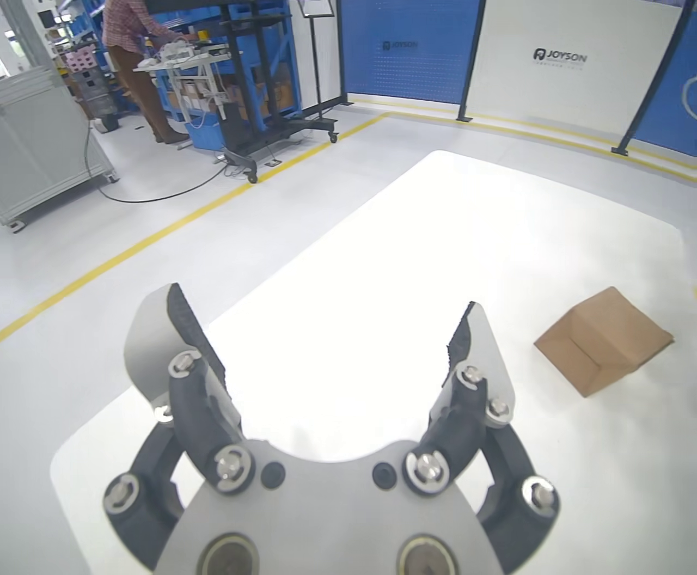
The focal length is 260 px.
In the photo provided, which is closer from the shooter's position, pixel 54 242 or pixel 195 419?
pixel 195 419

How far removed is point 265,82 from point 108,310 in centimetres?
210.3

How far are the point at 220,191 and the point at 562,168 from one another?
2613mm

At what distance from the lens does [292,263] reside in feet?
1.47

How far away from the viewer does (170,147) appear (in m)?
2.79

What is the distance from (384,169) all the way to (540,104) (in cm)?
163.4

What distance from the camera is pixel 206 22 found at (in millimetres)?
2242

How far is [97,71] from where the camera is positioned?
3.45 meters

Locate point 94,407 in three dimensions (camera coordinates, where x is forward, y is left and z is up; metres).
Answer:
(0.912, 0.888, -0.426)

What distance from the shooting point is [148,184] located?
2.17 metres

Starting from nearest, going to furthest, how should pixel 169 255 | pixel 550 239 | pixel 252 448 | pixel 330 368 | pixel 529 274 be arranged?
pixel 252 448 < pixel 330 368 < pixel 529 274 < pixel 550 239 < pixel 169 255

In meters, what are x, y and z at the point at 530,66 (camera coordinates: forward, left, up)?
(2.031, -1.686, 1.930)

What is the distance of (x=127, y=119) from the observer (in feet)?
13.13

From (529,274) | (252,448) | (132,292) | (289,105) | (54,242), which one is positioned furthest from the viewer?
(289,105)

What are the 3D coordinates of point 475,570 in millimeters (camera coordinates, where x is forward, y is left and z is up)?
(44, -27, -52)

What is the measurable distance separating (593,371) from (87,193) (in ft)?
10.82

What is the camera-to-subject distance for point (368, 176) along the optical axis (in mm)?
1954

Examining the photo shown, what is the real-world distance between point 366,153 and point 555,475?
95.91 inches

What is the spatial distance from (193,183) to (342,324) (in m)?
2.30

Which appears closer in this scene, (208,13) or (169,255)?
(169,255)

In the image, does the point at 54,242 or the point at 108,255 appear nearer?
the point at 108,255

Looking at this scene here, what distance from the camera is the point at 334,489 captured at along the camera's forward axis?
55mm

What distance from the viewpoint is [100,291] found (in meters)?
1.33
